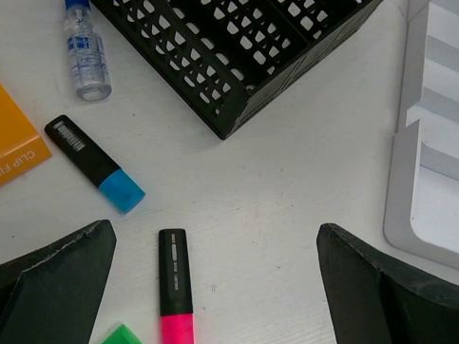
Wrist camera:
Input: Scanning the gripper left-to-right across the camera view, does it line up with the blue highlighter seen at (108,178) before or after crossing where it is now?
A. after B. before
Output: B. before
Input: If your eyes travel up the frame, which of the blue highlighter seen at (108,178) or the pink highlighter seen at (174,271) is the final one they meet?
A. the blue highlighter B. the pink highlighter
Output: A. the blue highlighter
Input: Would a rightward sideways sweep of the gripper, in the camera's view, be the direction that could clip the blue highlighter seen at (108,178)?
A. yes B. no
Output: B. no
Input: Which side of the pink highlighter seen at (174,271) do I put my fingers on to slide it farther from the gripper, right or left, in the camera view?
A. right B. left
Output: A. right
